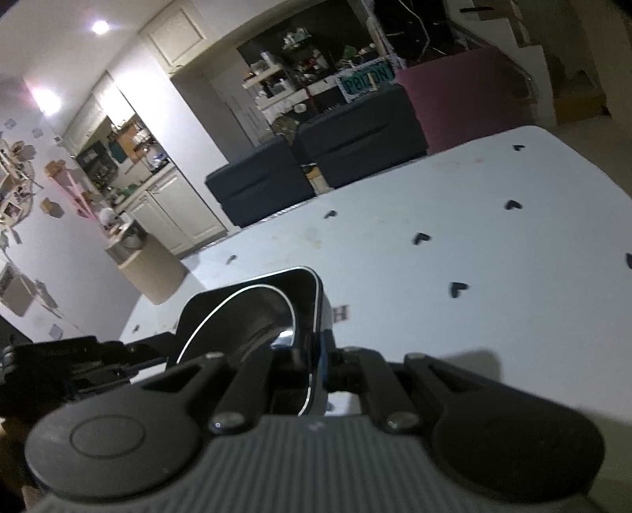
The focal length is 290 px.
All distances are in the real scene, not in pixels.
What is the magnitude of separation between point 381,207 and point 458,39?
1.809 metres

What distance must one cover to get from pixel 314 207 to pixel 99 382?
1.835 feet

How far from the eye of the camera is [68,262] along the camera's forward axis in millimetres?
944

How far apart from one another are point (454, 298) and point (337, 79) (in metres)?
1.943

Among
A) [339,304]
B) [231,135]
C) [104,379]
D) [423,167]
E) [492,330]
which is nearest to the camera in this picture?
[104,379]

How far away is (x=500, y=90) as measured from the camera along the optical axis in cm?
140.1

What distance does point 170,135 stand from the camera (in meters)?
2.031

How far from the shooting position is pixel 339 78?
1713mm

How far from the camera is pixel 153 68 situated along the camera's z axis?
5.168 ft

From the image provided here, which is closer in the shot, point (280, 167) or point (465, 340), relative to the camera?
point (465, 340)

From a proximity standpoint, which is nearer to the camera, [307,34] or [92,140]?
[307,34]

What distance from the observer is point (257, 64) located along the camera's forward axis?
5.825 feet

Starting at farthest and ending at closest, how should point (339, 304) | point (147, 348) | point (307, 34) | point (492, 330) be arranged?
point (307, 34)
point (339, 304)
point (492, 330)
point (147, 348)

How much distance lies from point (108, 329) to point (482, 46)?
2.733m

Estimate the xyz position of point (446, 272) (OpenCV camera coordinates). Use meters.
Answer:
(0.164, 0.004, 0.352)

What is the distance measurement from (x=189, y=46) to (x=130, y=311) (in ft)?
5.989

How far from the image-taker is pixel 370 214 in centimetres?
52.3

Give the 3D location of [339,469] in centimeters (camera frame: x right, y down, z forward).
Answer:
(0.3, 3.4, 4.1)

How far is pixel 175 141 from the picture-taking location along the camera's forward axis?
6.787 ft

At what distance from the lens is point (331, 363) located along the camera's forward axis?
0.299 feet

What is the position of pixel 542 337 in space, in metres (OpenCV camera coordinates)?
(0.225, 0.069, 0.226)

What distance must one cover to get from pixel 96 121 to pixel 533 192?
3.212 meters

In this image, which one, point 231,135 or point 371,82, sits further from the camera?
point 231,135
